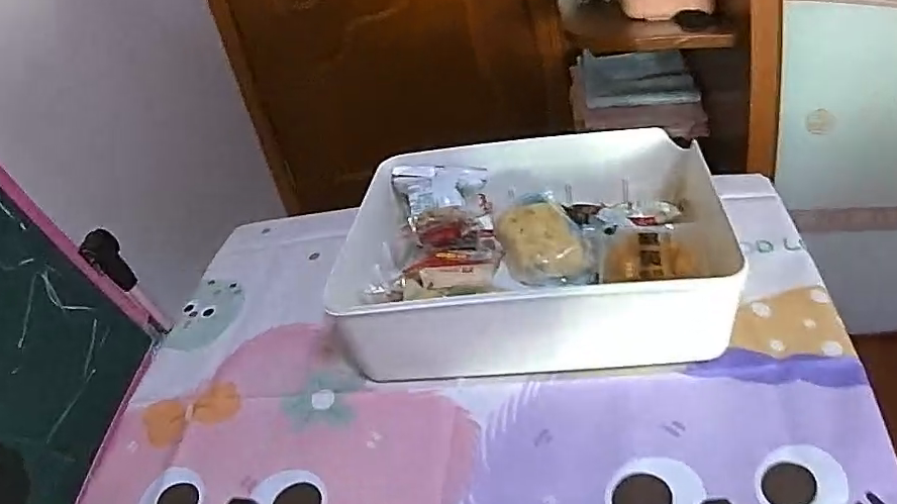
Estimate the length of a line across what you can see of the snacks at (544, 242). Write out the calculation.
Real span ≈ 6.9 cm
Opposite edges: (501, 247), (583, 239)
Apparent span = sqrt((583 - 501)^2 + (247 - 239)^2) = 82 px
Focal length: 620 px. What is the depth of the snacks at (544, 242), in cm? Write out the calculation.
Distance = focal length * real span / apparent span = 620 * 6.9 / 82 = 52.2 cm
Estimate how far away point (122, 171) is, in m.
1.154
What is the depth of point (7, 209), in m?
0.640
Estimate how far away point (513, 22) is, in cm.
146.2
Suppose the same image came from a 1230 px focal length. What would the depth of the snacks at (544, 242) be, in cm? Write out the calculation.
Distance = focal length * real span / apparent span = 1230 * 6.9 / 82 = 103.5 cm
